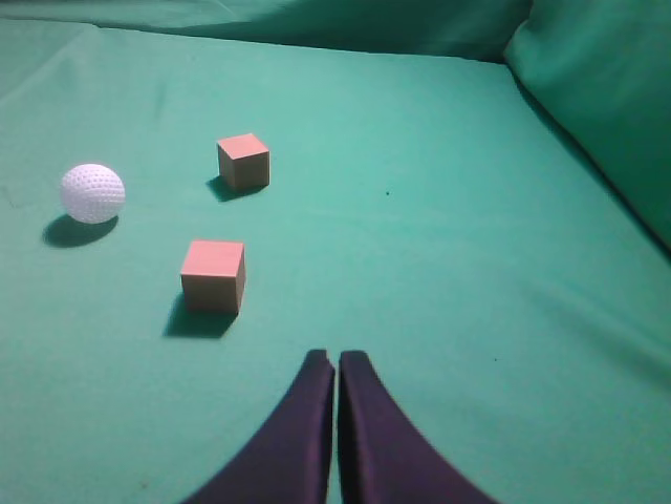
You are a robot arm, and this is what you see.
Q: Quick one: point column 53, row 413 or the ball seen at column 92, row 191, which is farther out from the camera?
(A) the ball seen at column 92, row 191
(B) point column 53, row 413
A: A
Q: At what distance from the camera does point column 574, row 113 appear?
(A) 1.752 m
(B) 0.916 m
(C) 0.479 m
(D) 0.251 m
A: C
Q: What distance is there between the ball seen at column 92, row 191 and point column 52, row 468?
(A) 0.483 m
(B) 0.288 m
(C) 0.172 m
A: C
